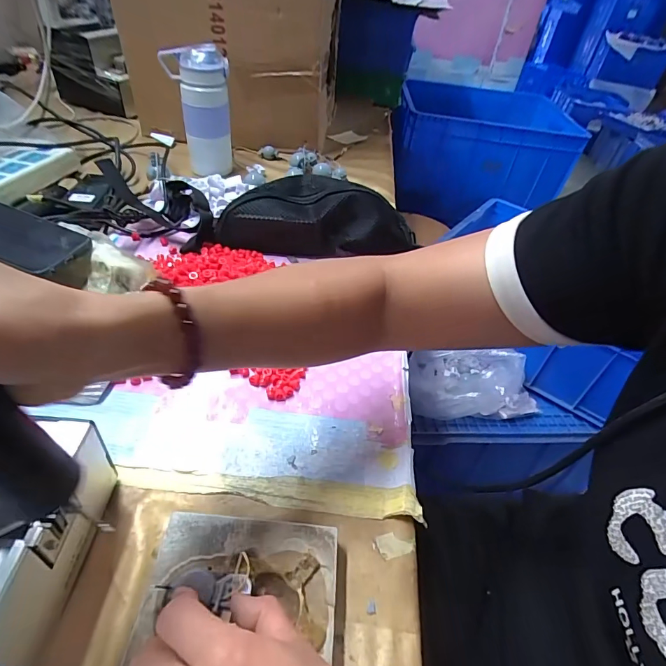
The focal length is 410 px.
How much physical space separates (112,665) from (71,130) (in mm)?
916

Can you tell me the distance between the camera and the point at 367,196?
56.2 cm

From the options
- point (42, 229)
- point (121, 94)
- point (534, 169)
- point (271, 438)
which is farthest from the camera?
point (534, 169)

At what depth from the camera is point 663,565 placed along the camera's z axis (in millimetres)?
172

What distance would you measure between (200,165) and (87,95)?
0.61 metres

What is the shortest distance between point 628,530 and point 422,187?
52.32 inches

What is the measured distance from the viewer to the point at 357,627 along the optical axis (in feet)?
0.88

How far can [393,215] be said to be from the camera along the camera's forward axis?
22.33 inches

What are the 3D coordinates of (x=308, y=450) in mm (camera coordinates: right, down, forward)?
(-21, 102, 357)

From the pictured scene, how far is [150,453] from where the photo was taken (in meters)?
0.34

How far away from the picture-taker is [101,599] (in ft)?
0.87

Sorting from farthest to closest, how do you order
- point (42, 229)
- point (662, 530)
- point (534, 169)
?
point (534, 169), point (42, 229), point (662, 530)

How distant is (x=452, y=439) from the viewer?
849mm

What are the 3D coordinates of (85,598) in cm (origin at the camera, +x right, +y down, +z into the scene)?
(-15.9, 17.1, 26.5)

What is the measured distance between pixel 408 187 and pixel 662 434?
1.29m

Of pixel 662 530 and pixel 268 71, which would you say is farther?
pixel 268 71

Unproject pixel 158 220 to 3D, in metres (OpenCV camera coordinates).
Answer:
(-0.253, -0.164, 0.595)

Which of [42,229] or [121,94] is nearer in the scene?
[42,229]

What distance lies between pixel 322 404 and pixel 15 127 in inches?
33.42

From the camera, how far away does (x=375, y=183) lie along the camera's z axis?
2.651ft

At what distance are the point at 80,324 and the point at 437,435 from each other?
0.78m

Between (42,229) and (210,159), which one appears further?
(210,159)

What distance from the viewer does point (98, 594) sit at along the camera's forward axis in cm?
26.7
